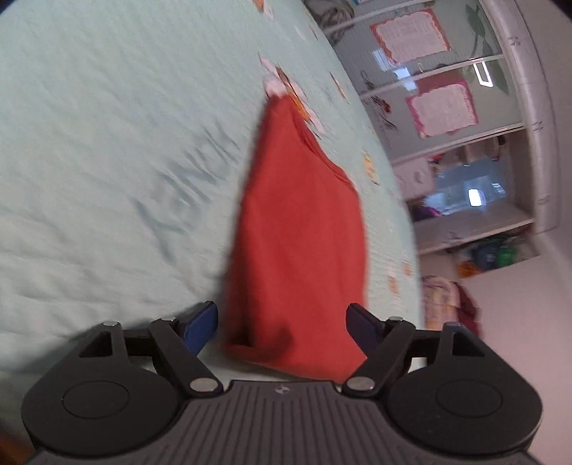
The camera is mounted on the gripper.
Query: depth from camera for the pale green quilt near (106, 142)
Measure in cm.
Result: I'd estimate 11.3 centimeters.
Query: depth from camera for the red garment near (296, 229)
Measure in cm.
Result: I'd estimate 23.5 centimeters.
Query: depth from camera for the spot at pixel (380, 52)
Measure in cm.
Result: I'd estimate 171.5 centimeters.
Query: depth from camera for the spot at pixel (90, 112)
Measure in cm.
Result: I'd estimate 10.4 centimeters.
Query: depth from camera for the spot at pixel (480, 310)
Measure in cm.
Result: I'd estimate 189.3 centimeters.
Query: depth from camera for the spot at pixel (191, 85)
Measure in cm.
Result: I'd estimate 18.0 centimeters.
